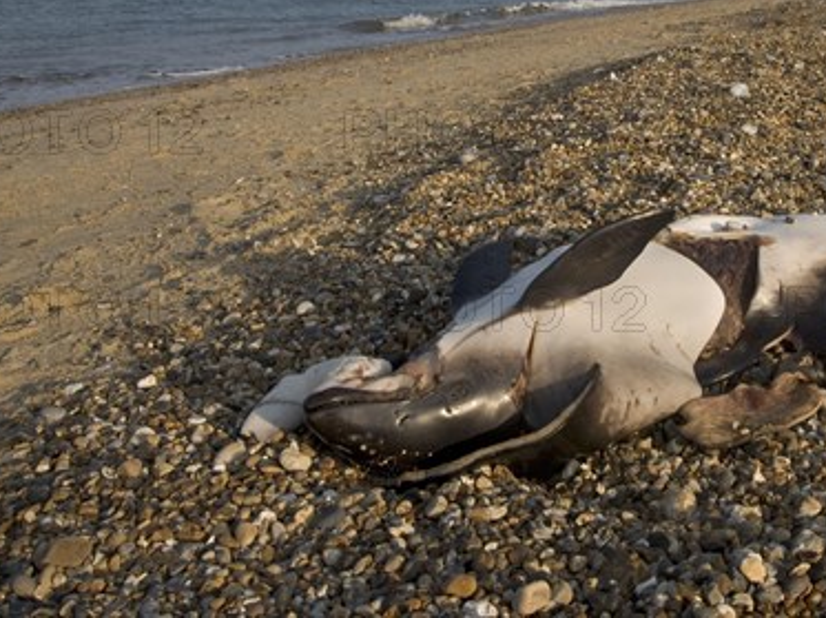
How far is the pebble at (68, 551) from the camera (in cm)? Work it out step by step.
Endpoints: (38, 552), (92, 552)
True size: about 19.1 cm
Size in the image = 92 - 38 = 54 px
Focal length: about 1020 px
Distance = focal length * true size / size in the image = 1020 * 19.1 / 54 = 360.8 cm
